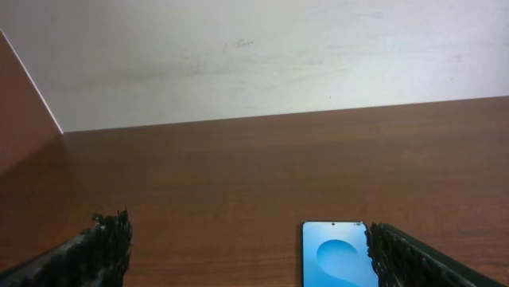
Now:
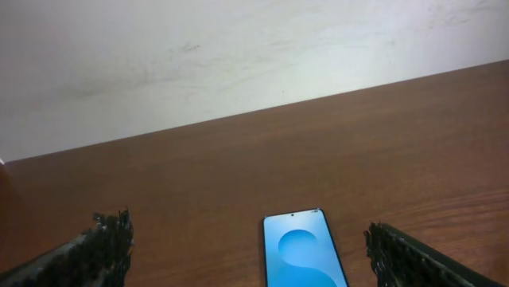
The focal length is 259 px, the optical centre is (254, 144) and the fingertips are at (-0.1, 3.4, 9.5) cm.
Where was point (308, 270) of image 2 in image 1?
[346, 283]
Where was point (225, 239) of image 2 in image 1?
[262, 237]
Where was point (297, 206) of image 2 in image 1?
[336, 216]
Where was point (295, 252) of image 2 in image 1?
[334, 262]
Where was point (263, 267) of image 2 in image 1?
[300, 271]
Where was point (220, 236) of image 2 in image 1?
[257, 233]
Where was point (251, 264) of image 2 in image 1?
[287, 266]
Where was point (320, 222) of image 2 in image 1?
[363, 236]
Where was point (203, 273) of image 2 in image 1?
[239, 267]
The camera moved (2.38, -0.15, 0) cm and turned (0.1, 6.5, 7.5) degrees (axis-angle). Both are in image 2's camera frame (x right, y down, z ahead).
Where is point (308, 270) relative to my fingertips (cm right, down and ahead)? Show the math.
Match in image 1: (346, 283)
Lens distortion: small
With the camera's turn undone = (346, 283) rotated by (-0.1, -6.5, -7.5) degrees = (331, 268)
Shift in x = 331 - 308 = 23 px
Pixels from centre = 331 - 254 = 77 px
Depth = (focal length * move right - pixels from centre * move ahead) / shift = (259 * 2.38 - 77 * 0) / 23 = (616.42 - 0) / 23 = 616.42 / 23 = 26.8 cm
Right of the camera = (x - centre x) * depth / focal length = (308 - 254) * 26.8 / 259 = 5.6 cm
Down from the camera = (y - centre y) * depth / focal length = (270 - 144) * 26.8 / 259 = 13.0 cm
From the fingertips = (right, down, depth) - fingertips = (5.6, 13.0, 26.8) - (-0.1, 3.4, 9.5) = (5.7, 9.6, 17.3) cm
Between the fingers? no
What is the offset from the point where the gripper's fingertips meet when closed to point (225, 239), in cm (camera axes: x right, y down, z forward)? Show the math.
Match in image 1: (262, 237)
Lens distortion: small
With the camera's turn undone = (262, 237) rotated by (-0.1, -6.5, -7.5) degrees = (245, 238)
Shift in x = 245 - 225 = 20 px
Pixels from centre = 245 - 254 = -9 px
Depth = (focal length * move right - pixels from centre * move ahead) / shift = (259 * 2.38 - (-9) * 0) / 20 = (616.42 - 0) / 20 = 616.42 / 20 = 30.8 cm
Right of the camera = (x - centre x) * depth / focal length = (225 - 254) * 30.8 / 259 = -3.4 cm
Down from the camera = (y - centre y) * depth / focal length = (239 - 144) * 30.8 / 259 = 11.3 cm
From the fingertips = (right, down, depth) - fingertips = (-3.4, 11.3, 30.8) - (-0.1, 3.4, 9.5) = (-3.3, 7.9, 21.3) cm
Between the fingers? no
